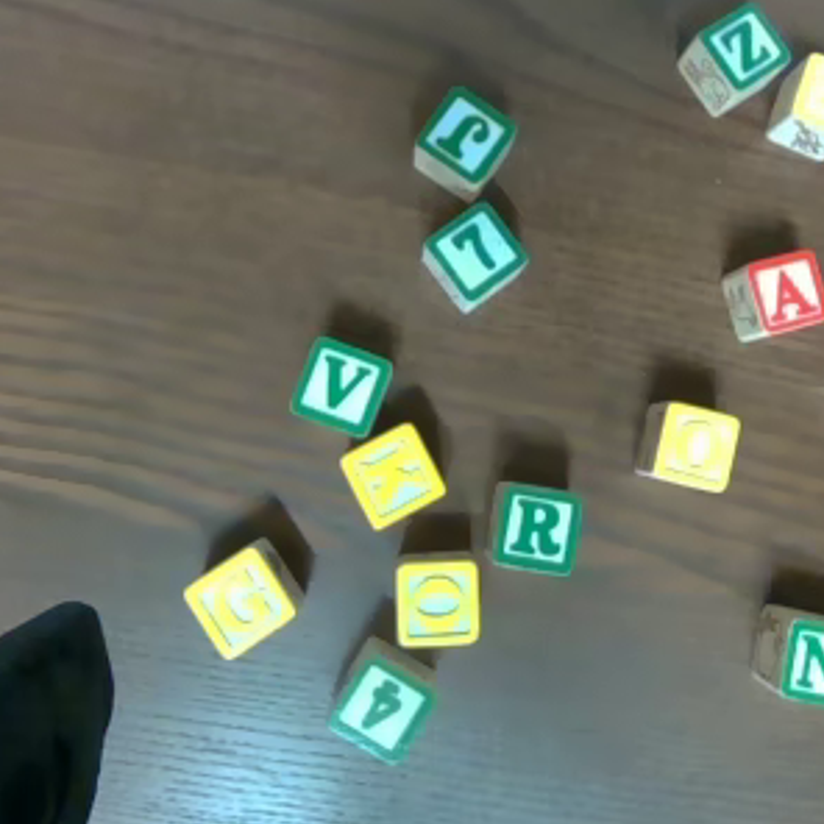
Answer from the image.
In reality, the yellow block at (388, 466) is 3.0 centimetres wide.
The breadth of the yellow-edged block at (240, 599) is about 3.4 centimetres.
